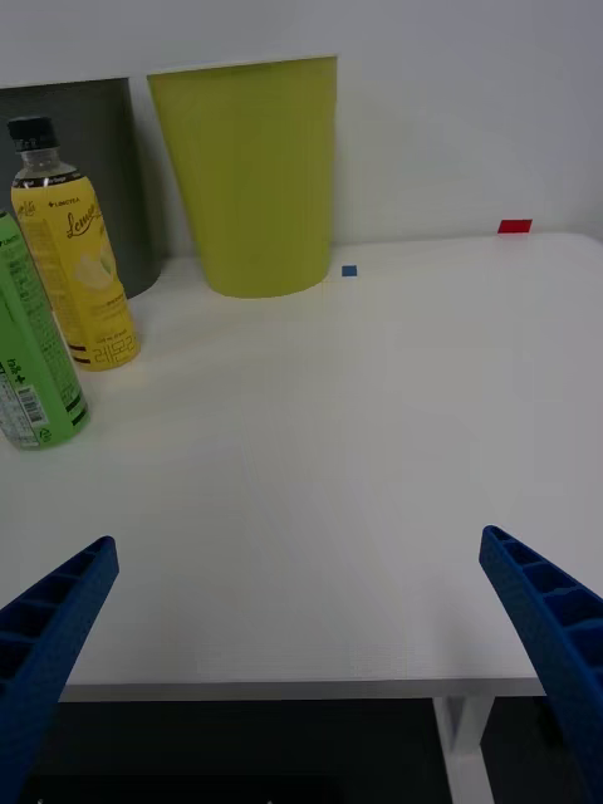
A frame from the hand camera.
(1) Grasp planning: width of the light green bin at pixel column 254, row 168? No need to be exact.
Solution: 166mm
(2) In terms of distance to the camera, which is greater: the yellow bottle at pixel column 59, row 216 or the table leg?
Solution: The table leg
